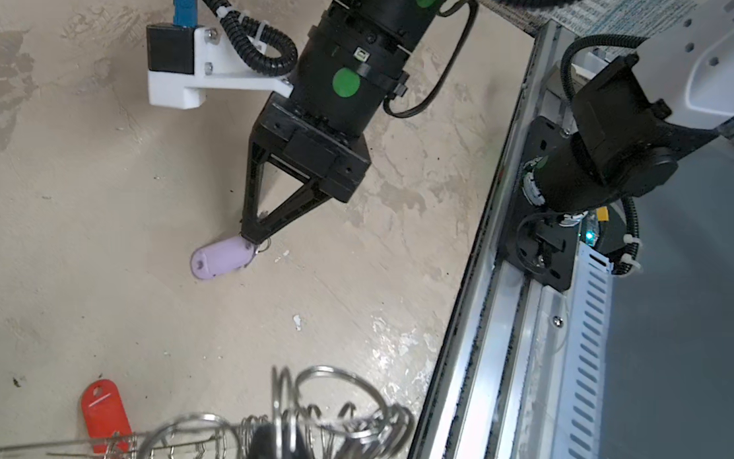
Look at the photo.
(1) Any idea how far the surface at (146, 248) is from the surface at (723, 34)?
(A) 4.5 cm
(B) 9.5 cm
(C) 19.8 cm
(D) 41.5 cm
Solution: (D)
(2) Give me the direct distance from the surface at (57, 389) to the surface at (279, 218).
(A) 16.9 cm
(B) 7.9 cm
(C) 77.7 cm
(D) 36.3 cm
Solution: (A)
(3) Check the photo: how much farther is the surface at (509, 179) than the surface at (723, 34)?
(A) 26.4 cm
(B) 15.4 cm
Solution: (B)
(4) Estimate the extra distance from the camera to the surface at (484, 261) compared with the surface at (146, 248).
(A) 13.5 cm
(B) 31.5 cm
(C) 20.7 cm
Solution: (A)
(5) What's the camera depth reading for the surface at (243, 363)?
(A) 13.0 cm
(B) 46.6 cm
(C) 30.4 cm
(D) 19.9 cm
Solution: (C)
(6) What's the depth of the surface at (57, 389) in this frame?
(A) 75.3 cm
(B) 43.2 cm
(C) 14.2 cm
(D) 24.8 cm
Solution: (D)
